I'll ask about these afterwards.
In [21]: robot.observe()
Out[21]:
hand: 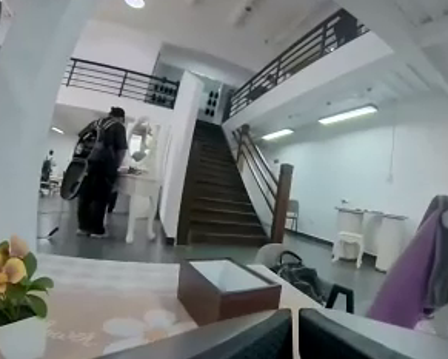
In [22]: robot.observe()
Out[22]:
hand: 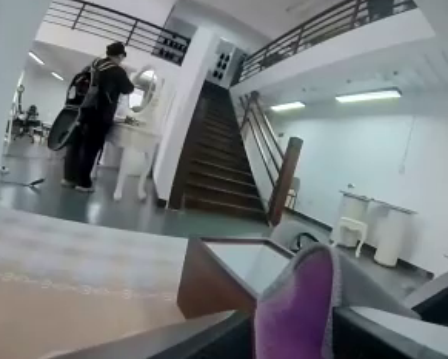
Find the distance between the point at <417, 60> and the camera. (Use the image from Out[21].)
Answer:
From the lens, the point at <417, 60> is about 172cm away.
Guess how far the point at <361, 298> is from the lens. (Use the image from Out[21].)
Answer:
The camera sees the point at <361, 298> at a depth of 169cm.
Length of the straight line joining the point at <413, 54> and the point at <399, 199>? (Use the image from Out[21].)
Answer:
The direct distance between the point at <413, 54> and the point at <399, 199> works out to 197cm.
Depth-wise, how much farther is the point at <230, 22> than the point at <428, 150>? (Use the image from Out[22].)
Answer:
Seen from the camera, the point at <230, 22> lies further off than the point at <428, 150> by about 380cm.
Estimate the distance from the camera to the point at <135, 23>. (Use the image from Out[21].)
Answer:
In camera coordinates, the point at <135, 23> has a depth of 602cm.
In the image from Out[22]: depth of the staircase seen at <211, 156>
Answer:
Seen from the camera, the staircase seen at <211, 156> lies at a depth of 391cm.
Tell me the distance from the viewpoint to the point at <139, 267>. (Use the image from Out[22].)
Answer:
Seen from the camera, the point at <139, 267> lies at a depth of 36cm.
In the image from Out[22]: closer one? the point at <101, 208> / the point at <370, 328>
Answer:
Between the point at <101, 208> and the point at <370, 328>, the lens is nearest to the point at <370, 328>.
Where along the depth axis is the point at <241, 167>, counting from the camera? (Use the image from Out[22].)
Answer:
The estimated depth of the point at <241, 167> from the camera is 401cm.
